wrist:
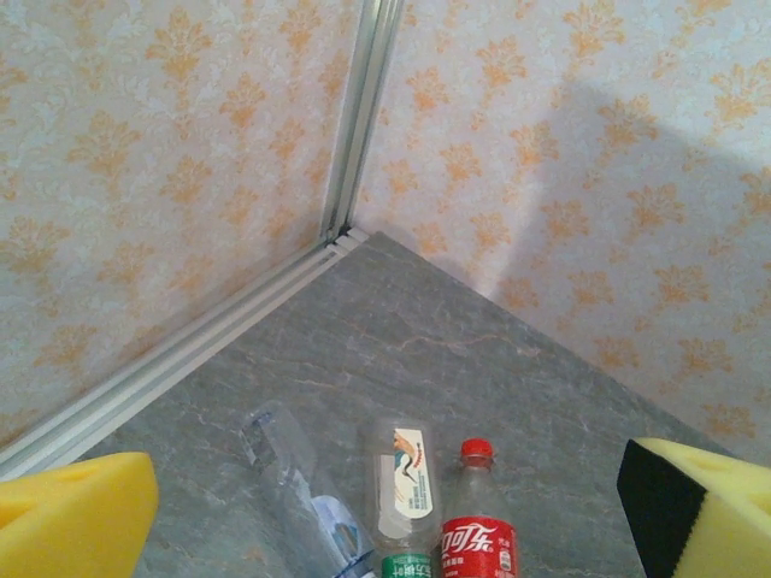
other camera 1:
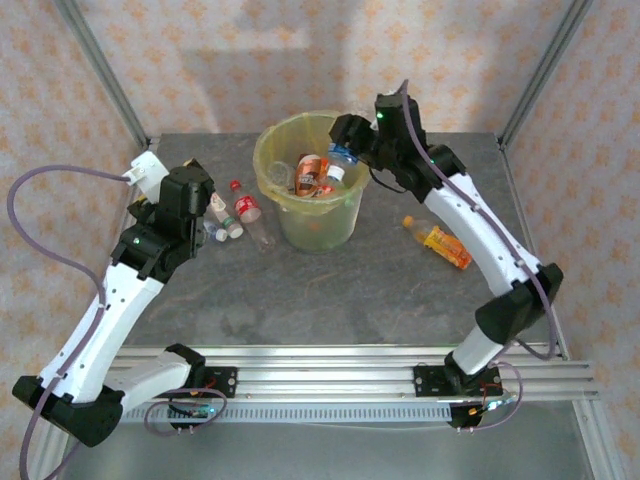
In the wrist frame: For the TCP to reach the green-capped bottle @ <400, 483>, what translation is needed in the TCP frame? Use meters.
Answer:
right by 0.013 / down by 0.244 / forward by 0.215
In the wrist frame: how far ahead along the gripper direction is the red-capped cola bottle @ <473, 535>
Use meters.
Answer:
0.187
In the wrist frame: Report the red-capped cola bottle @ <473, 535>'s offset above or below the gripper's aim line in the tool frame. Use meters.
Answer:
down by 0.270
